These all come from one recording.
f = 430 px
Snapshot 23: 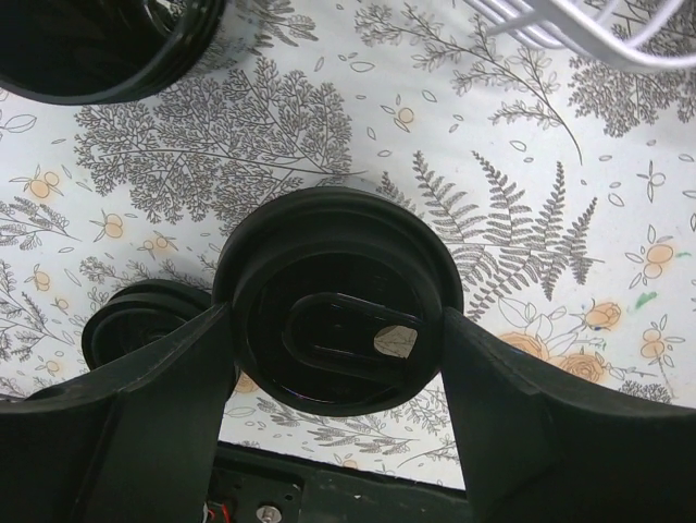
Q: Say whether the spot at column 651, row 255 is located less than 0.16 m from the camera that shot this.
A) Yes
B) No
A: B
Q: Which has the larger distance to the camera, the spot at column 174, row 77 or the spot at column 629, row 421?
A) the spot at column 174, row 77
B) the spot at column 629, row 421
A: A
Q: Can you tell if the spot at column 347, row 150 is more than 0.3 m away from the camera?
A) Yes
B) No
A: B
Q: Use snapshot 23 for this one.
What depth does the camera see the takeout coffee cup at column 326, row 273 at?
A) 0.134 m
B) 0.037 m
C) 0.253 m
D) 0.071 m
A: A
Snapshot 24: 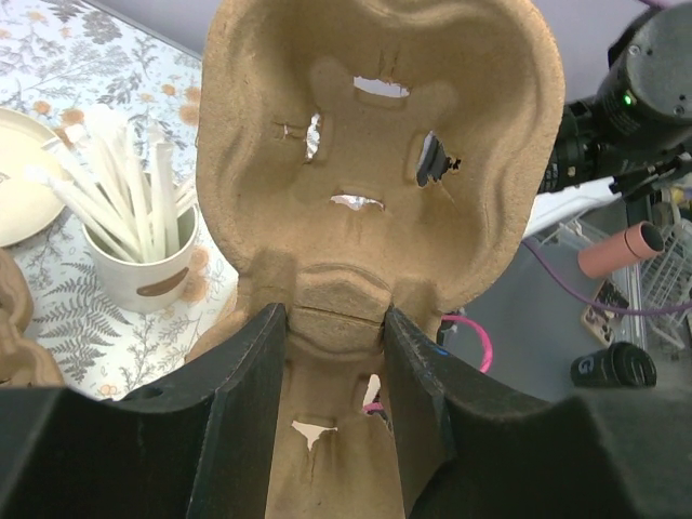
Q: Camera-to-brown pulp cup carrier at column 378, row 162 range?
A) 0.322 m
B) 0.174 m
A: B
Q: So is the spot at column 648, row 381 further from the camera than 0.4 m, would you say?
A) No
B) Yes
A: B
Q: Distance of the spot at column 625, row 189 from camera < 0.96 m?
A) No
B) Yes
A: B
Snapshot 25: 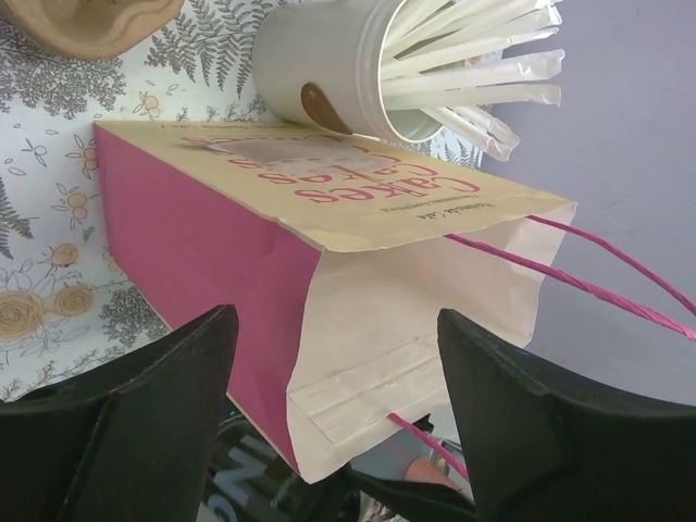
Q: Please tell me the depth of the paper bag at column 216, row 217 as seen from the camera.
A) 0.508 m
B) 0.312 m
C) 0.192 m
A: C
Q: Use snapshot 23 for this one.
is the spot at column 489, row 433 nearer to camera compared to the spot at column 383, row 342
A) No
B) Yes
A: B
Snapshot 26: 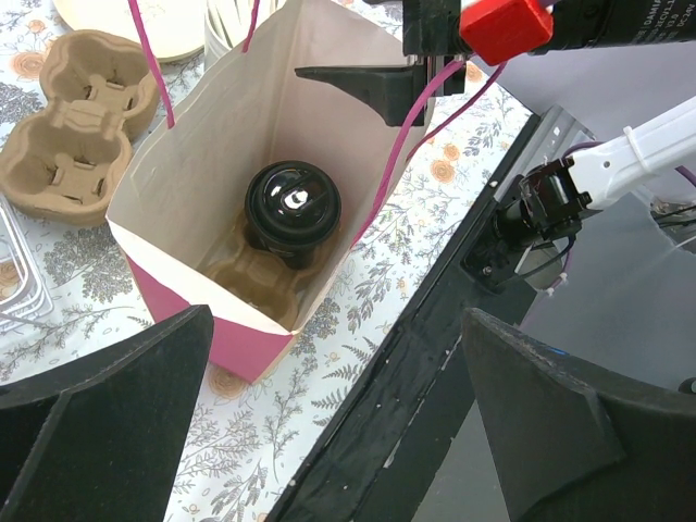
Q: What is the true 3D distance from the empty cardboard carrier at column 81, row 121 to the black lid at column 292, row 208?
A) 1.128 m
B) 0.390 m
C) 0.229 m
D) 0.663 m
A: C
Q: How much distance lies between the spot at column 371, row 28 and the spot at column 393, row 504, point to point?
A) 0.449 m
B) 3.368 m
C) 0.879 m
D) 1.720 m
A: A
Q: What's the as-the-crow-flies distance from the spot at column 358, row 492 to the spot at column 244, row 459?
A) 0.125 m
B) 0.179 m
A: A
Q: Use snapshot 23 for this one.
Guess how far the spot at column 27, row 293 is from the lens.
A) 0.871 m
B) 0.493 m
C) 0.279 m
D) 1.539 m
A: C
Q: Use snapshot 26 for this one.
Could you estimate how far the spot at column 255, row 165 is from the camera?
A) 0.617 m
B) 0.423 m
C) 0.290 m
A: B
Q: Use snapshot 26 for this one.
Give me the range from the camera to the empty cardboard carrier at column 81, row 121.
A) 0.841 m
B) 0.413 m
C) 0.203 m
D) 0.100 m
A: B
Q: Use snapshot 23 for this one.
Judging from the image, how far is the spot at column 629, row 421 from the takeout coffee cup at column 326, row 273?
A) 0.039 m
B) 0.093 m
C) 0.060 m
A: B
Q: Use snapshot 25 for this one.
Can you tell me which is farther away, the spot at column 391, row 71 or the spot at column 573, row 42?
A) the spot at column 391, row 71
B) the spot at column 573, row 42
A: B
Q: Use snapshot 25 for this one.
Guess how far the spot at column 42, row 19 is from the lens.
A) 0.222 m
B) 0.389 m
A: A
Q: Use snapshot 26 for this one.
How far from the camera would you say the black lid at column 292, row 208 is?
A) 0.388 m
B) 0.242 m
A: A
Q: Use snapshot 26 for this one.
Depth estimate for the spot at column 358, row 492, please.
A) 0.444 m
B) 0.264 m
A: A
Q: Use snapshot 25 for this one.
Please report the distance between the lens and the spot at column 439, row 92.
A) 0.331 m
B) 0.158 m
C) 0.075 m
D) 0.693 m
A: A
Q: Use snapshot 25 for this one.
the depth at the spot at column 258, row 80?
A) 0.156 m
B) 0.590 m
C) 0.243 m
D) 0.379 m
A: D
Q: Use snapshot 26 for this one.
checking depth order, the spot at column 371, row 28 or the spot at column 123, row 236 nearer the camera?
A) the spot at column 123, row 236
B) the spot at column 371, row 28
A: A
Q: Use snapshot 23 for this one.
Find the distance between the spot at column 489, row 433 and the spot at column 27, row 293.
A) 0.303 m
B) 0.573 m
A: A
